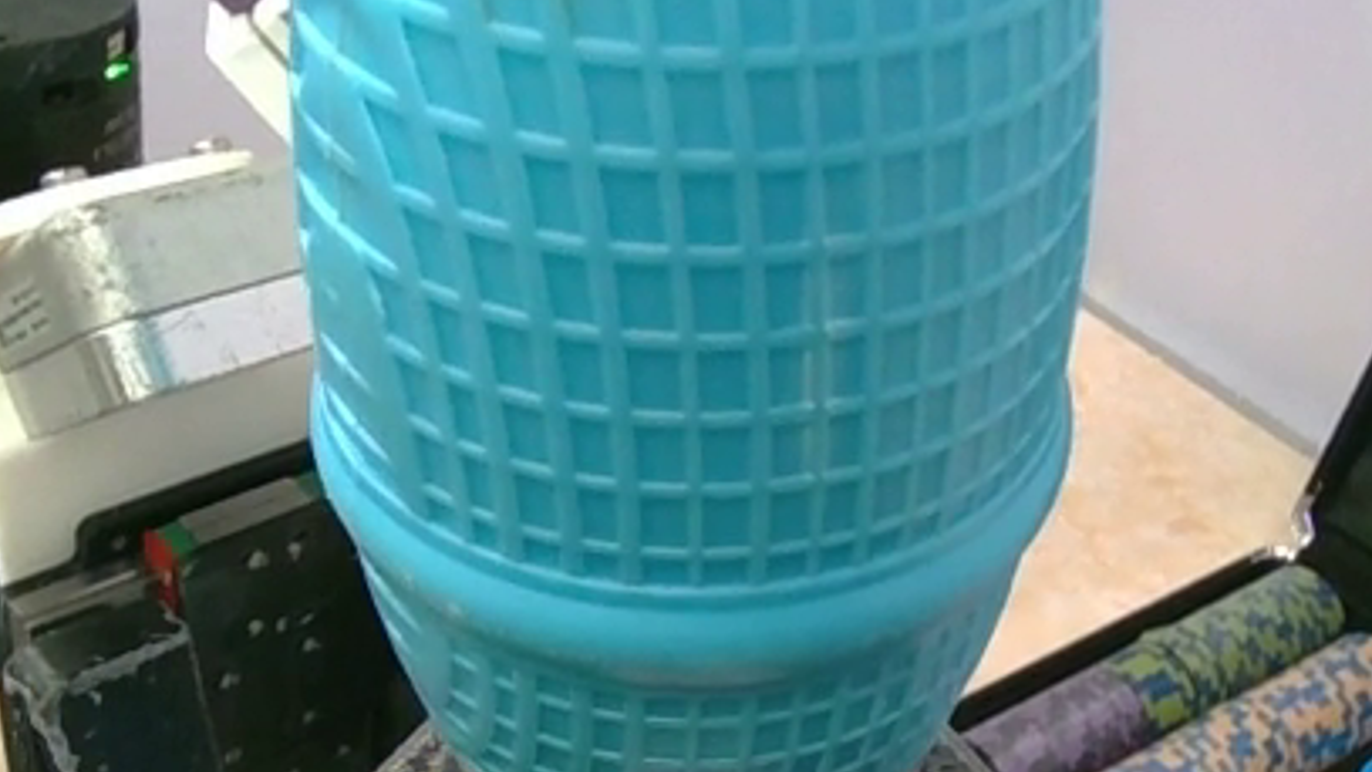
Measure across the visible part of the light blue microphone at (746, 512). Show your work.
Real size ≈ 4.0 cm
Edge pixels: (342, 512), (1043, 512)
Size in pixels = 1043 - 342 = 701 px
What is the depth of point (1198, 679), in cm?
55.1
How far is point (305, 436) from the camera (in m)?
0.22
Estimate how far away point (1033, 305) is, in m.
0.07
